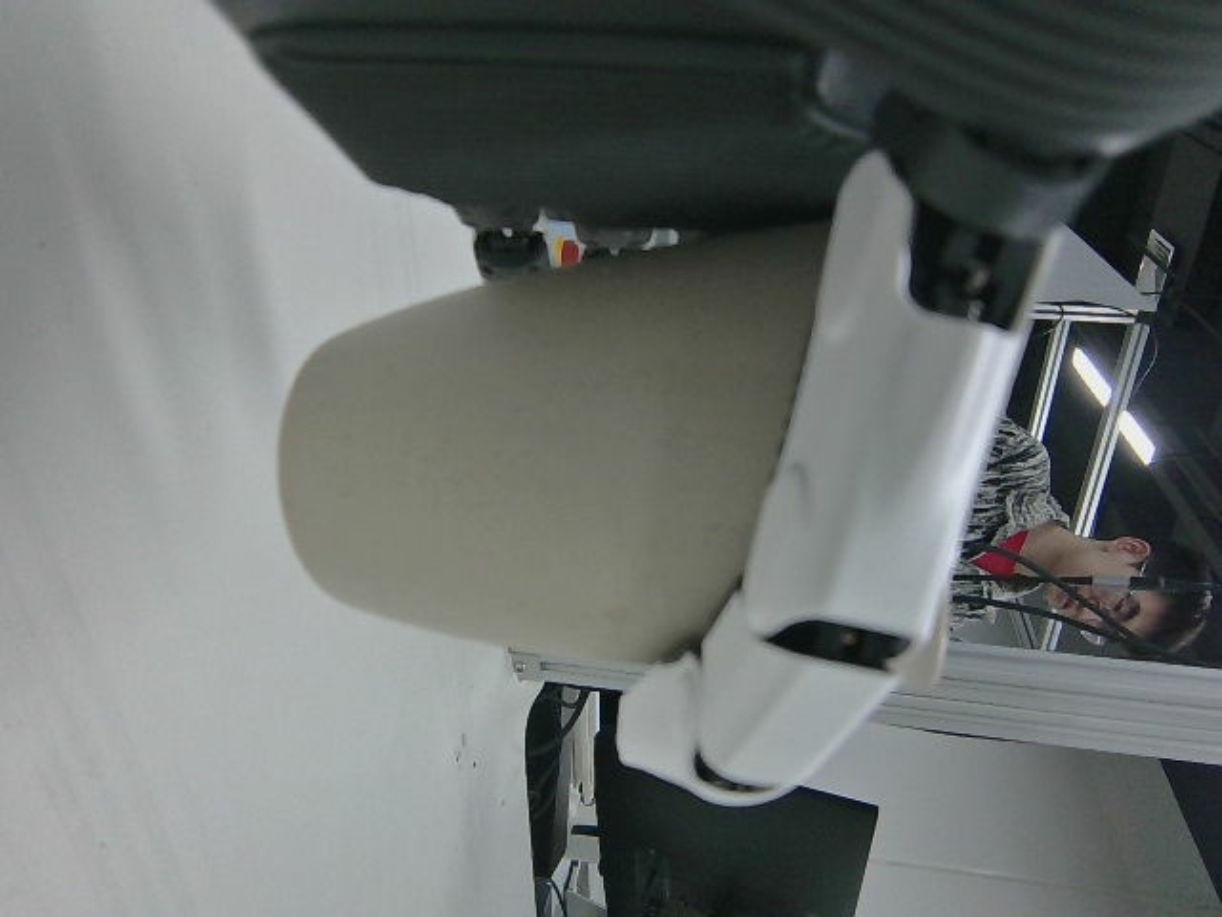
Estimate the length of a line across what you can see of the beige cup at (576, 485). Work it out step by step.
Physical size ≈ 5.5 cm
Opposite edges: (538, 275), (608, 659)
Apparent size = √((608 - 538)² + (659 - 275)²) = 390 px
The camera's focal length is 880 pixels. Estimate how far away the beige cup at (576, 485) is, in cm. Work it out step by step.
Depth = focal length × physical size / apparent size = 880 × 5.5 / 390 = 12.4 cm
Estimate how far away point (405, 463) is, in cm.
12.6
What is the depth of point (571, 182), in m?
0.097
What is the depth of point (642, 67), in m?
0.074
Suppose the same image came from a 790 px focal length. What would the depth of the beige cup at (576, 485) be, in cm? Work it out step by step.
Depth = focal length × physical size / apparent size = 790 × 5.5 / 390 = 11.1 cm
